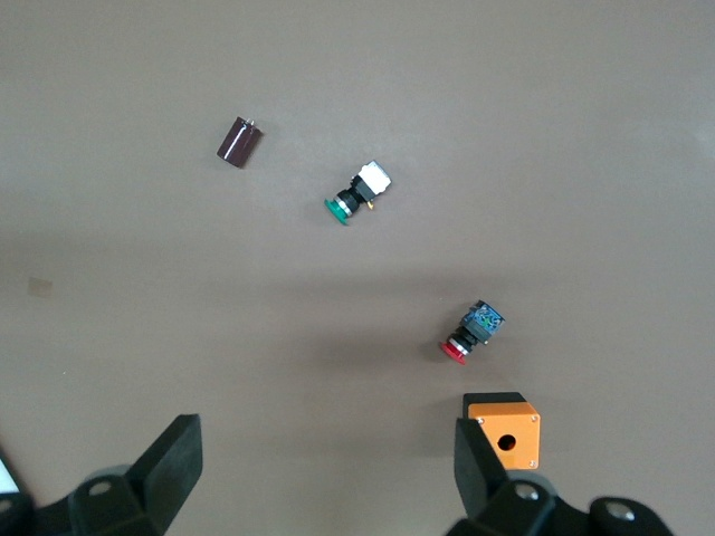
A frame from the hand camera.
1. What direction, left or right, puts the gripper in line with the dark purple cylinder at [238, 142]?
Left
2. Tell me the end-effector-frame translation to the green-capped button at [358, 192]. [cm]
Right 1.1 centimeters, up 10.9 centimeters and forward 35.6 centimeters
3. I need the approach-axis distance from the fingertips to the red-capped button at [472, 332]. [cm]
35.7 centimeters
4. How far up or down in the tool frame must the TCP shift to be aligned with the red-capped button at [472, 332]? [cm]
Down 5.8 centimeters
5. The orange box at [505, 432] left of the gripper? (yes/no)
No
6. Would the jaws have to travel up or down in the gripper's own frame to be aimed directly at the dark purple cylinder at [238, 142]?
Up
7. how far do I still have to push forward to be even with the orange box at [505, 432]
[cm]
32.6 centimeters
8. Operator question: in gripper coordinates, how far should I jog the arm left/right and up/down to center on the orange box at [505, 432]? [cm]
Right 18.6 centimeters and down 17.3 centimeters
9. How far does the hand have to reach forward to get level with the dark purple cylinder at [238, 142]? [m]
0.356 meters
